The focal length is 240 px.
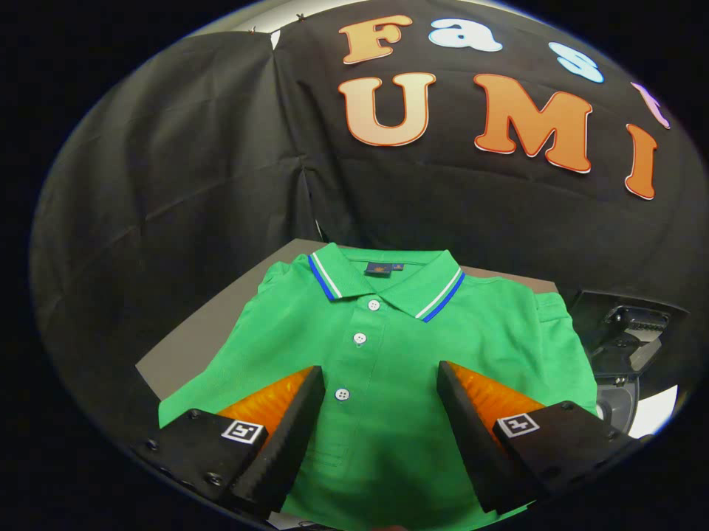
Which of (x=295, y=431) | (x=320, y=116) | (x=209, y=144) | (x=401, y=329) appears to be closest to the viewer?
(x=295, y=431)

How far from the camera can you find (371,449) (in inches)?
3.74

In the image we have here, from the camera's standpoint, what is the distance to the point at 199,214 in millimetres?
690

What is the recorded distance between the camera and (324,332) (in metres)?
0.185

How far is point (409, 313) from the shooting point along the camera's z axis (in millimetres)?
195

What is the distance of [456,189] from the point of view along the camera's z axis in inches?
28.34

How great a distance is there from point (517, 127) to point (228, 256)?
1099 mm

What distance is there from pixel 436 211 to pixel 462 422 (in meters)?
0.829

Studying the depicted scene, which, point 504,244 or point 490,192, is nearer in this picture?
point 490,192

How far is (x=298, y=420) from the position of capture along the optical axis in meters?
0.087

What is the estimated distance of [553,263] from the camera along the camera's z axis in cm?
64.7

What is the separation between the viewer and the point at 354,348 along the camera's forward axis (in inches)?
6.55

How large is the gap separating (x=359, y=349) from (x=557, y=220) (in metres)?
0.801

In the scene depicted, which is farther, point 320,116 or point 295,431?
point 320,116

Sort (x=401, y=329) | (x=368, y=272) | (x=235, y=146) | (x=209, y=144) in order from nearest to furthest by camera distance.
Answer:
(x=401, y=329) < (x=368, y=272) < (x=209, y=144) < (x=235, y=146)

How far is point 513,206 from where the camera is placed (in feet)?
2.093

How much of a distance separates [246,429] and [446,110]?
0.867m

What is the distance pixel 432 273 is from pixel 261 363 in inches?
7.07

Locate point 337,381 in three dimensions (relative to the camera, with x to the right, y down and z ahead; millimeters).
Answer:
(-13, 87, 142)

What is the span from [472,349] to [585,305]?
0.959 m

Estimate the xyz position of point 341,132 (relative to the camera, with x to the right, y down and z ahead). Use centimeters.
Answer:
(-6.4, -59.3, 80.7)

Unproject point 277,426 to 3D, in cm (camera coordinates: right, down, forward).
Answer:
(-3.4, 7.5, 7.4)

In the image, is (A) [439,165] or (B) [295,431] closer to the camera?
(B) [295,431]
